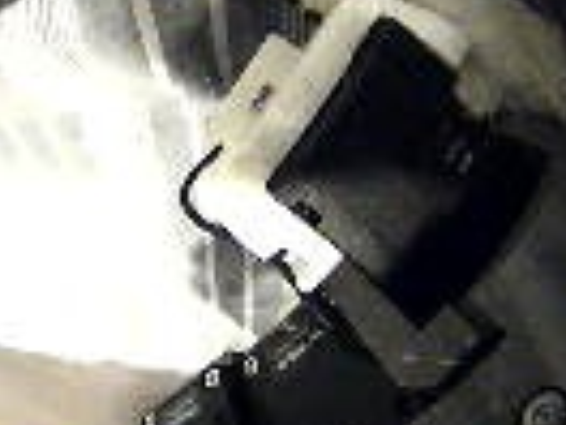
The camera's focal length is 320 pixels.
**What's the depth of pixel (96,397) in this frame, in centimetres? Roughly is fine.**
The depth is 20 cm.

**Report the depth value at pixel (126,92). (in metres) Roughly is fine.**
Roughly 0.14 m from the viewpoint.

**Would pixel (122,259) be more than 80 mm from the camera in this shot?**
yes

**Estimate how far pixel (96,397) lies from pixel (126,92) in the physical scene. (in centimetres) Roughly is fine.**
That's roughly 22 cm.

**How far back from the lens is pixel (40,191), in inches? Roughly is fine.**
It's about 6 in away.

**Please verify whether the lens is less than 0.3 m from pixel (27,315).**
yes

